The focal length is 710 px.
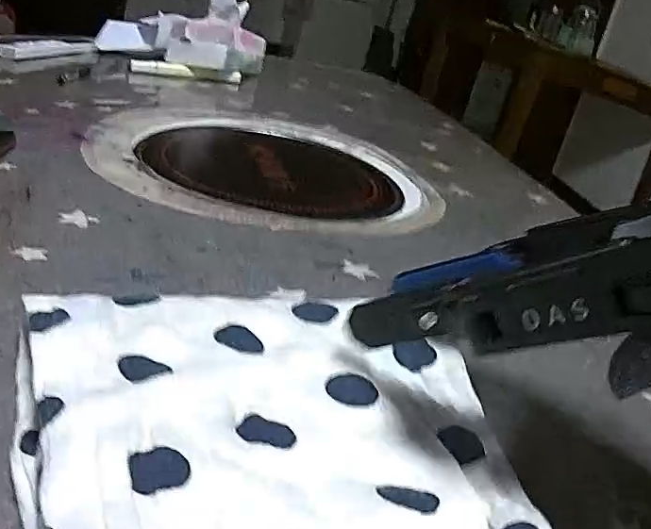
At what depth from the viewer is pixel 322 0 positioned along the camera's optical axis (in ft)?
14.838

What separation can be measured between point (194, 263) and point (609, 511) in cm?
26.2

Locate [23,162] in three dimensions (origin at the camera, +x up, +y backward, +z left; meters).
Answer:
(0.088, -0.505, 0.231)

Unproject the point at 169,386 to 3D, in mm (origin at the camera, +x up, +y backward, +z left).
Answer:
(-42, -243, 56)

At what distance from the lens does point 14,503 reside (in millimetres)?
216

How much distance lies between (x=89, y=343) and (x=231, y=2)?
2.406 feet

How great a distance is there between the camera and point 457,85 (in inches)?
179.69

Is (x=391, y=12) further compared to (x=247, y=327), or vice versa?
(x=391, y=12)

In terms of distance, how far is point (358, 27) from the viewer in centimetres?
468.3

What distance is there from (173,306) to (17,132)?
363 mm

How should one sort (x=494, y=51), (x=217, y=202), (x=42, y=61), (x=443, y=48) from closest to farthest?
(x=217, y=202), (x=42, y=61), (x=494, y=51), (x=443, y=48)

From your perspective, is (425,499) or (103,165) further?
(103,165)

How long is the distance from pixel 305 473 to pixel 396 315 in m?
0.078

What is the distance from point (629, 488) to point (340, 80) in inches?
34.97

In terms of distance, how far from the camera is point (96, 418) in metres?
0.212

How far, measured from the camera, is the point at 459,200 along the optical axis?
651mm

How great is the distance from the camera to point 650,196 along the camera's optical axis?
8.813 feet

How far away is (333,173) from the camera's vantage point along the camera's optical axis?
641 mm

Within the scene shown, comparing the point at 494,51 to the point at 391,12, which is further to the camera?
the point at 391,12

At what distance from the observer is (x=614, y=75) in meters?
2.368

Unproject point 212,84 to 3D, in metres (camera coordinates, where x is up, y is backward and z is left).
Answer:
(0.233, -0.868, 0.143)

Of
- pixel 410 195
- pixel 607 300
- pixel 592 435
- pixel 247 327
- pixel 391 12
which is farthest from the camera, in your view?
pixel 391 12

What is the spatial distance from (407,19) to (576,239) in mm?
5041
